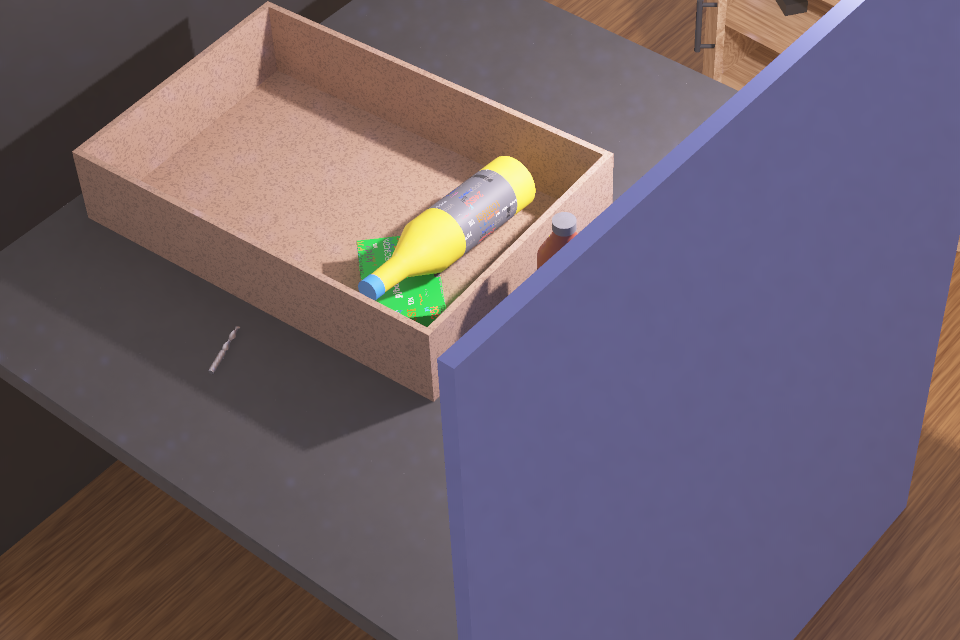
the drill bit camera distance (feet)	8.1
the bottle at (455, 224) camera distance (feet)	8.1
